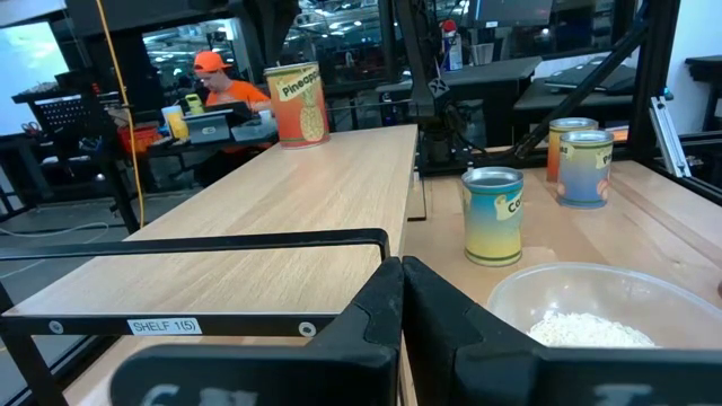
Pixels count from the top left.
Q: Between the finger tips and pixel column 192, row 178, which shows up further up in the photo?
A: Pixel column 192, row 178.
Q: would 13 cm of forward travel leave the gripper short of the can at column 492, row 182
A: Yes.
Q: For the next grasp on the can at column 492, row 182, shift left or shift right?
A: Right.
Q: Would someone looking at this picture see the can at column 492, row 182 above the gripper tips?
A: Yes.
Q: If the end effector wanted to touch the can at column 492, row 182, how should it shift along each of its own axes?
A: Right: 13.0 cm, down: 5.6 cm and forward: 29.0 cm.
